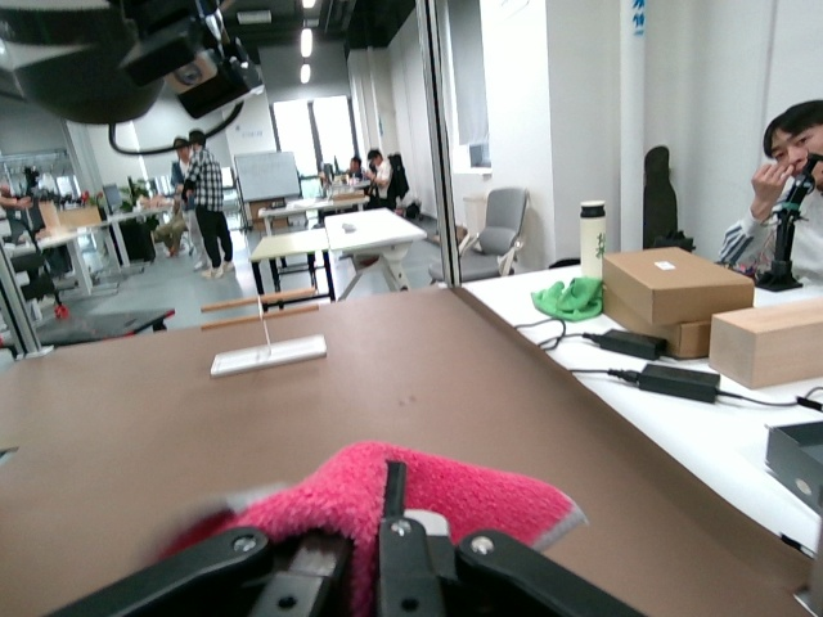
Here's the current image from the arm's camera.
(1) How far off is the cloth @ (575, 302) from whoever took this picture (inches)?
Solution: The depth is 42.9 in.
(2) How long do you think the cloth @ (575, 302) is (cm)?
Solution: around 15.6 cm
